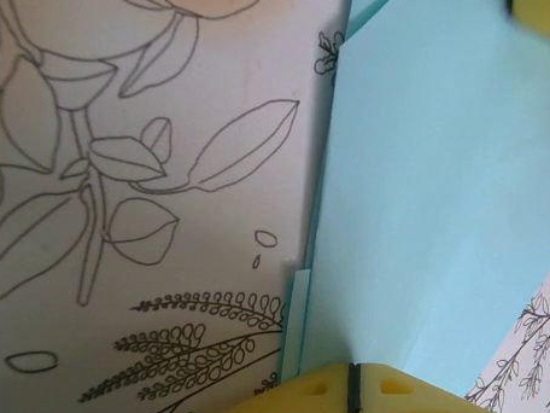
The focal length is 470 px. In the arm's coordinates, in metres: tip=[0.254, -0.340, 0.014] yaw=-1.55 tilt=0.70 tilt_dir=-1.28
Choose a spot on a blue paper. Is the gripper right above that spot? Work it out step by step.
Blue paper: pixel (461, 135)
Spot straight below the gripper: (345, 382)
Gap right in the picture ~ 0.030 m
Gap up in the picture ~ 0.046 m
Picture right, in the arm's axes = (cos(yaw), sin(yaw)) = (cos(-1.55), sin(-1.55)) = (0.021, -1.000)
Picture up, in the arm's axes = (-sin(yaw), cos(yaw)) = (1.000, 0.021)
Move = gap right * picture right + gap up * picture up = 0.030 * (0.021, -1.000) + 0.046 * (1.000, 0.021) = (0.047, -0.029) m
Target = tip + move = (0.254, -0.340) + (0.047, -0.029) = (0.301, -0.369) m
Distance to move = sqrt(0.047**2 + (-0.029)**2) = 0.055 m
Lined up (within 0.02 m)? 0.055 >= 0.02, so no
